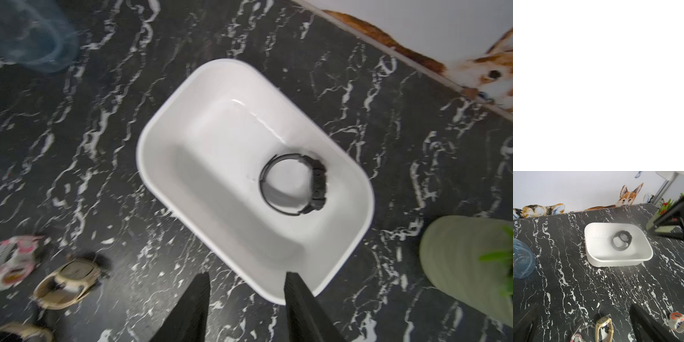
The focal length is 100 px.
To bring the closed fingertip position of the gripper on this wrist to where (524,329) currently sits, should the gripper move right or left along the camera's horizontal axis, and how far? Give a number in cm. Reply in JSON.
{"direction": "left", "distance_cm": 5.0}

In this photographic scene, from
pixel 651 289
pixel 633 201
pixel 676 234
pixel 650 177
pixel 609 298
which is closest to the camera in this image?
pixel 676 234

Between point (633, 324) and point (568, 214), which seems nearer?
point (633, 324)

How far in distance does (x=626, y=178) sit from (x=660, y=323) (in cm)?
58.8

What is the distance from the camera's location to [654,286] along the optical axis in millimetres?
377

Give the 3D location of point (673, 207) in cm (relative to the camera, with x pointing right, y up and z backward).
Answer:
(15.1, 9.5, -21.9)

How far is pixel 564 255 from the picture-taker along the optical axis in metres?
0.338

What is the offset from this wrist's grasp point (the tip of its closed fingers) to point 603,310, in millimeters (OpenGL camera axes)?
(27, -101, -194)

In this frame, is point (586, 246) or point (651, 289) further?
point (651, 289)

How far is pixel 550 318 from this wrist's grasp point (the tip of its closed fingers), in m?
0.213

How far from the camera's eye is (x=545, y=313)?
0.795ft

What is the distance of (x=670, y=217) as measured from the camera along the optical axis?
22.4cm

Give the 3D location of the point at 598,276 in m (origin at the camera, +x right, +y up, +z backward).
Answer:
(-0.004, -0.064, -0.337)

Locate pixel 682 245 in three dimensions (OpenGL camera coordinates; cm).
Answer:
(41.1, 5.4, -54.1)

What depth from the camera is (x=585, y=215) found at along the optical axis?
1.560ft

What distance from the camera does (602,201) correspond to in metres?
0.536

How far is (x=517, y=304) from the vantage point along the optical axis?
0.232 m

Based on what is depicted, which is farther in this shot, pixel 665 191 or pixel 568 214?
pixel 665 191

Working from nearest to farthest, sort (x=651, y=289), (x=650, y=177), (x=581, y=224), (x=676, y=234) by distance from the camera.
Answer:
(x=676, y=234) → (x=651, y=289) → (x=581, y=224) → (x=650, y=177)

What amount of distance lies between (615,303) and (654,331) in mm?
259

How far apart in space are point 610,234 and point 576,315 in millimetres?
300

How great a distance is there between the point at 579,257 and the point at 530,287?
181 millimetres

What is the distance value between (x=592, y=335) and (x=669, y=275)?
35.7 centimetres

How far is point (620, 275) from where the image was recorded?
0.362m

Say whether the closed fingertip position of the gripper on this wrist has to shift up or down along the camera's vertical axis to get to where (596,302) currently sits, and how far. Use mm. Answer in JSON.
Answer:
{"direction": "down", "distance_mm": 82}

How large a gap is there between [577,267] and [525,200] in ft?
1.128

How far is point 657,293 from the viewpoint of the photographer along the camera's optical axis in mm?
367
